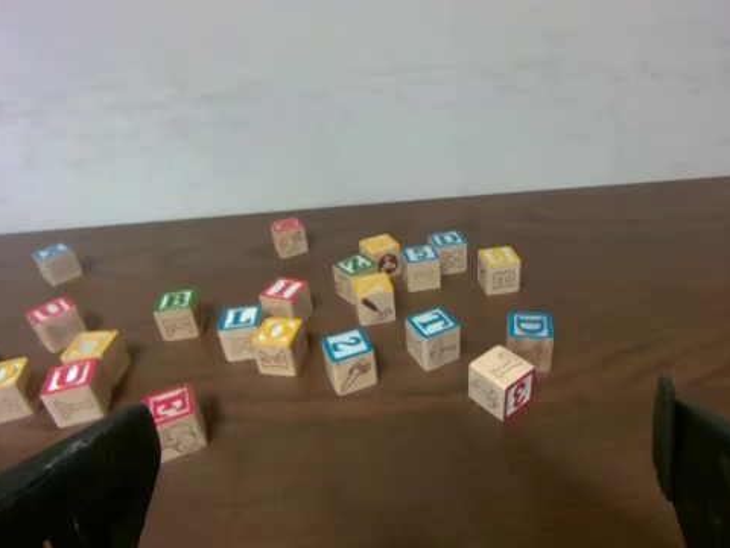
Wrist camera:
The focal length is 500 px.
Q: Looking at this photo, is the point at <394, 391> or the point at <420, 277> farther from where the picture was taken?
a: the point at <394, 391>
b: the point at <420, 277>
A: b
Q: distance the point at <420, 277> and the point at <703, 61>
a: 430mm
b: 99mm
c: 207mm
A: a
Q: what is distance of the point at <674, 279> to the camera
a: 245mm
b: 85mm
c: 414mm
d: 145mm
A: c
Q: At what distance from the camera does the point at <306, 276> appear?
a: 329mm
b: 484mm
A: b
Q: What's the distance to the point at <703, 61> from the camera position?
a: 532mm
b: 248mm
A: a
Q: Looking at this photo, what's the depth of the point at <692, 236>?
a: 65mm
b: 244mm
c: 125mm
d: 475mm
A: d
